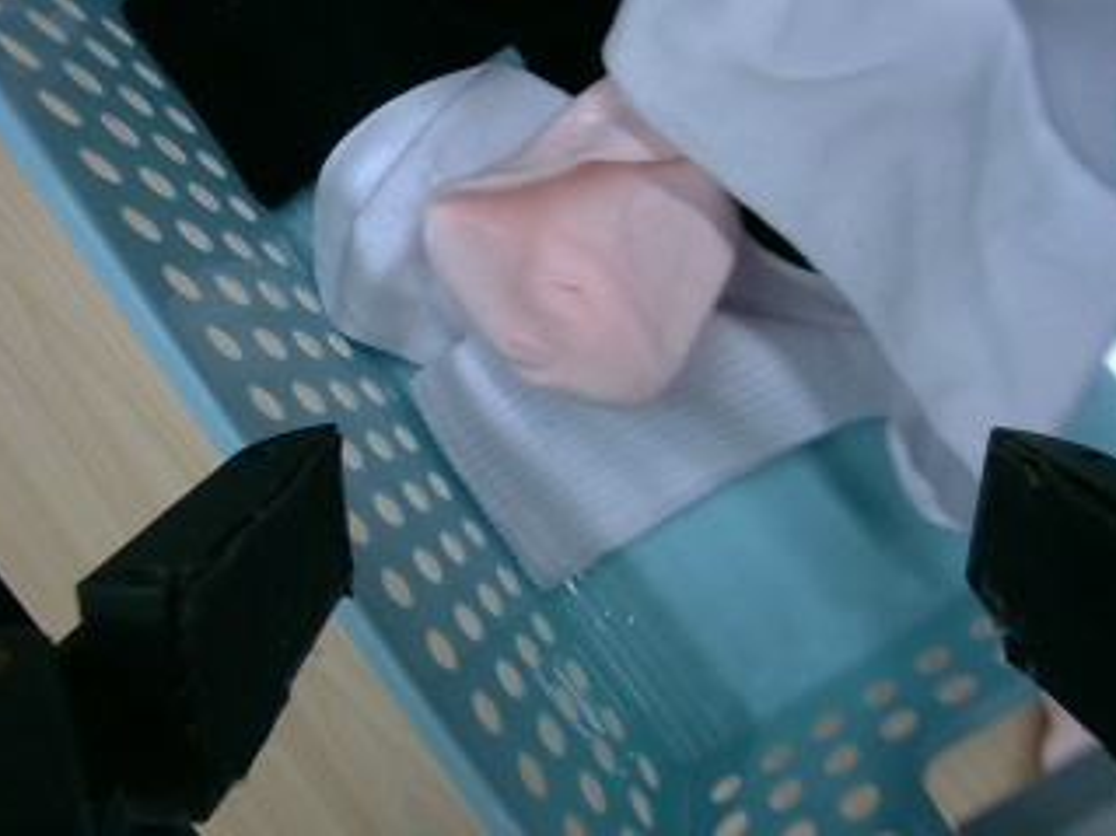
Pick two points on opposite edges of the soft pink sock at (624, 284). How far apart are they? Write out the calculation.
Physical size ≈ 6.0 cm
Opposite edges: (505, 165), (690, 351)
Size in the image = √((690 - 505)² + (351 - 165)²) = 262 px
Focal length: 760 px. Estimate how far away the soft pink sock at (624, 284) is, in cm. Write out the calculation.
Depth = focal length · physical size / size in the image = 760 · 6.0 / 262 = 17.4 cm
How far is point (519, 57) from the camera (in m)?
0.203
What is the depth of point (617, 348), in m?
0.175
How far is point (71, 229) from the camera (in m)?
0.140
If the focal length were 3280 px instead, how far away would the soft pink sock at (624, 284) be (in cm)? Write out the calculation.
Depth = focal length · physical size / size in the image = 3280 · 6.0 / 262 = 75.1 cm
